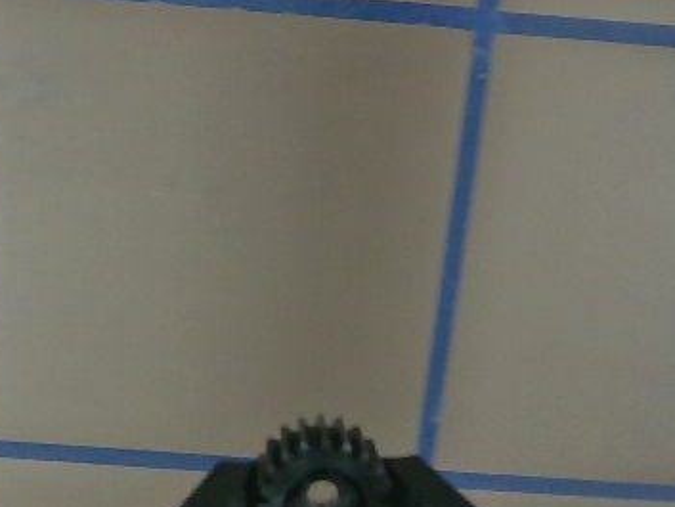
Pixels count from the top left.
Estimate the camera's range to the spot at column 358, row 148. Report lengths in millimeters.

425

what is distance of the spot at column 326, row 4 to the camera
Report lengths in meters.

0.400

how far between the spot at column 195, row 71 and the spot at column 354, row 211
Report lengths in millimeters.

102

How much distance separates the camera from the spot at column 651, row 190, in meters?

0.447

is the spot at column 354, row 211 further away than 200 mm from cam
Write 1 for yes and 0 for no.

1

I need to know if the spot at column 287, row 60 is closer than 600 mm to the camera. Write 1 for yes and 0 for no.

1

